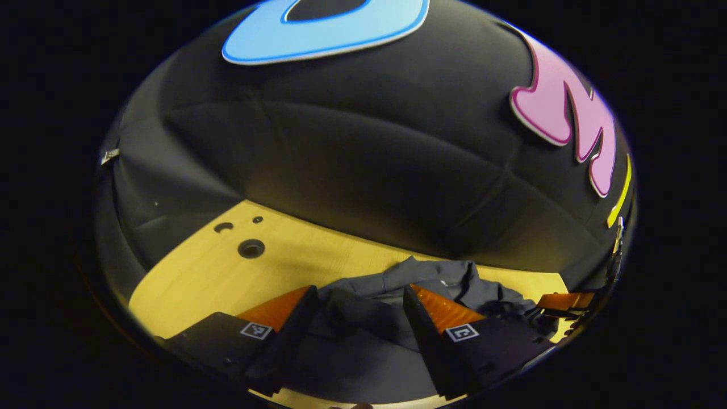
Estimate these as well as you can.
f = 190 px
Camera-to-collar at (448,278) range, in inches? No need to be exact.
12
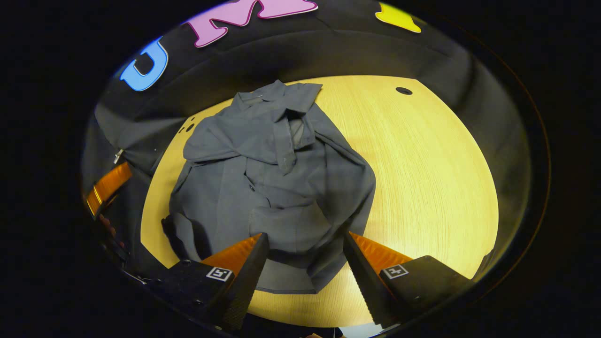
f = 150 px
Camera-to-garment at (272,183) range, in inches? No need to be exact.
10
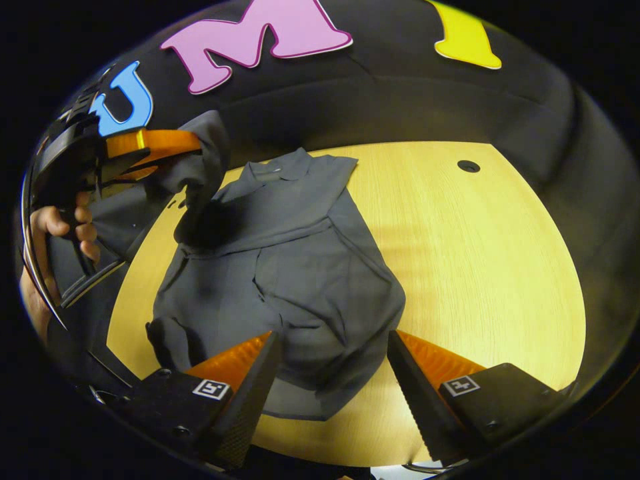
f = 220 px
Camera-to-light wooden table at (487,267) range, in inches? No need to be exact.
9
